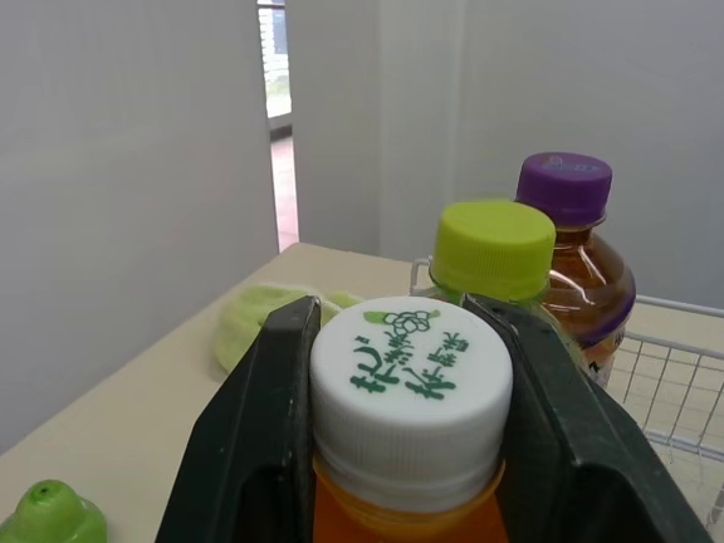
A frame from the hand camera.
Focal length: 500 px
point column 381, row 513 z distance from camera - 7.2 cm.
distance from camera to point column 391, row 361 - 7.4 cm.
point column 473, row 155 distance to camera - 87.9 cm.
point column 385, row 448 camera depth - 6.6 cm.
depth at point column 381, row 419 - 6.5 cm.
